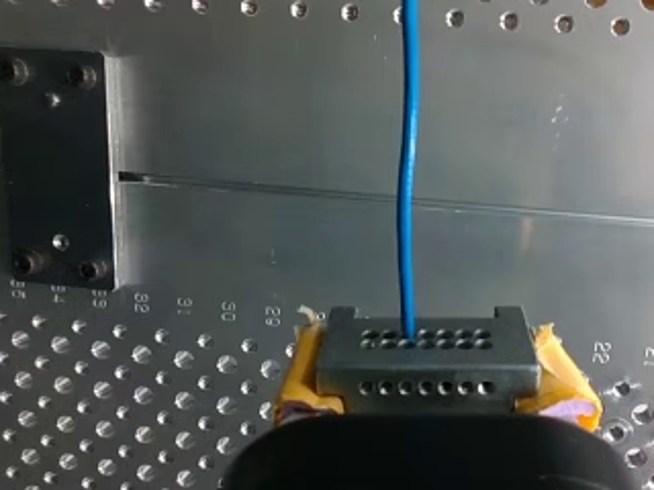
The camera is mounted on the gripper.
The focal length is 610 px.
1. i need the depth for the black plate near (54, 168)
0.261 metres
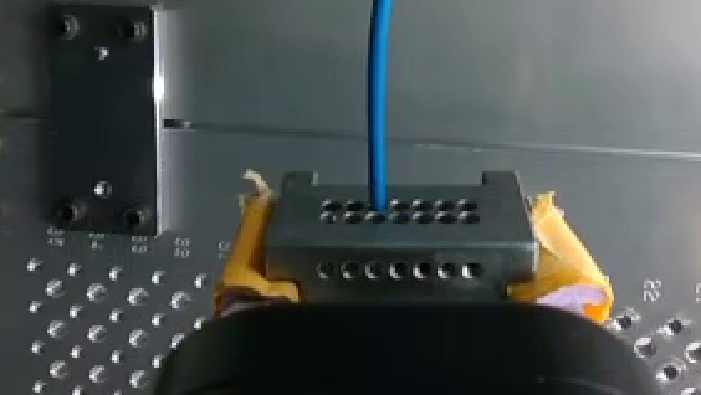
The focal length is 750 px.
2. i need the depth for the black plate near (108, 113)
0.322 metres
